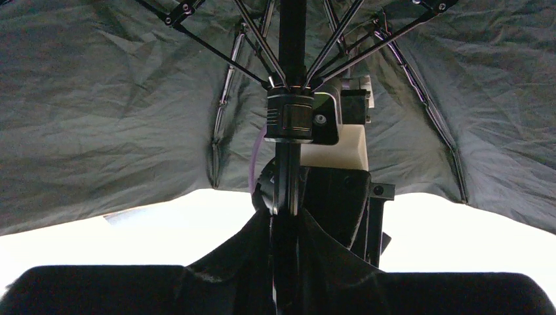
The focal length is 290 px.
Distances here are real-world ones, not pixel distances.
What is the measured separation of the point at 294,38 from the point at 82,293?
0.407 ft

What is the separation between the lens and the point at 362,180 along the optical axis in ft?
0.551

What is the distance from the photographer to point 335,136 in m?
0.190

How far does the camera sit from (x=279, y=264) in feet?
0.405

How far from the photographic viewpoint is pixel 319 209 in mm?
160

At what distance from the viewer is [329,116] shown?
19.1 cm

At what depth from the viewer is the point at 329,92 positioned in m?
0.184

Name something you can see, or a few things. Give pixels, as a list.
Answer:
- black underside (119, 111)

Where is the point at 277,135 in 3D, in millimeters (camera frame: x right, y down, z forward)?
(-3, -12, 127)

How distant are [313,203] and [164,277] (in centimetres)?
13.1

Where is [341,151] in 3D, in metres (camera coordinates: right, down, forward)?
(0.037, -0.006, 0.184)

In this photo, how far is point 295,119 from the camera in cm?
12.5

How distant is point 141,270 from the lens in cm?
3.7

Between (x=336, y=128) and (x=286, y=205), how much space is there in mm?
83
